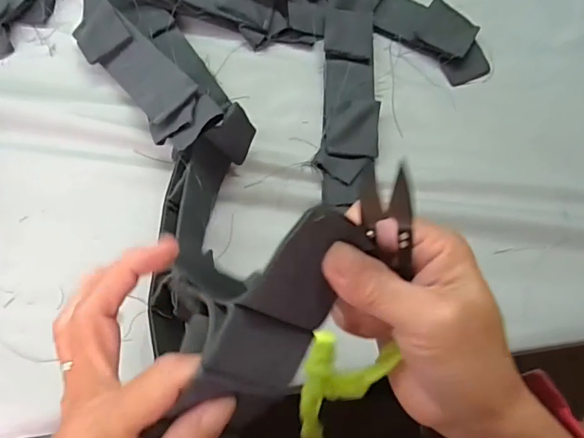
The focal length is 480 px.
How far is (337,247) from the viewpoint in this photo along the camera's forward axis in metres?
0.202

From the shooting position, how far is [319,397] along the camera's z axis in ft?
0.891

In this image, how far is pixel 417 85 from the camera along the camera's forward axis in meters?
0.459

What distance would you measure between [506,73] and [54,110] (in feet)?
1.376

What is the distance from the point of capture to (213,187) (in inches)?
15.27

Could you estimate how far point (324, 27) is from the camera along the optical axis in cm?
45.6

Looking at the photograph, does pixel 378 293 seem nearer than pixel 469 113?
Yes

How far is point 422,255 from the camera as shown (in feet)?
0.701

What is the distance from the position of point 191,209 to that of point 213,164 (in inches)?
1.75

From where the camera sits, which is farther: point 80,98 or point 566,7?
point 566,7

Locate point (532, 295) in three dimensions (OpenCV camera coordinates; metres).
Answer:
(0.198, 0.064, 0.395)

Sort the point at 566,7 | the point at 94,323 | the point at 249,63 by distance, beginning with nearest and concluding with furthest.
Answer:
the point at 94,323
the point at 249,63
the point at 566,7

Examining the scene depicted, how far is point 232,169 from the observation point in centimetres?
40.9

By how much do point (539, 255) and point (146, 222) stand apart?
13.00 inches

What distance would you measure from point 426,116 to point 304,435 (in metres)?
0.305

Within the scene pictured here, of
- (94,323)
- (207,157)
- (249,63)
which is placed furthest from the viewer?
(249,63)

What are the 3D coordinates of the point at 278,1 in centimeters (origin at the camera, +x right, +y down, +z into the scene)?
(-1.3, -20.5, 46.7)

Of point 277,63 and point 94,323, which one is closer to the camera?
point 94,323

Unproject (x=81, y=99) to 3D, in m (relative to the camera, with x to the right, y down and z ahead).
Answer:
(-0.189, -0.106, 0.430)

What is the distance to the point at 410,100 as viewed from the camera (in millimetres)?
451

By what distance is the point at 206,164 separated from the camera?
37.7 centimetres

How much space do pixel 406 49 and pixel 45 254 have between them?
1.223ft

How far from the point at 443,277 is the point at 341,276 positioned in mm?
46
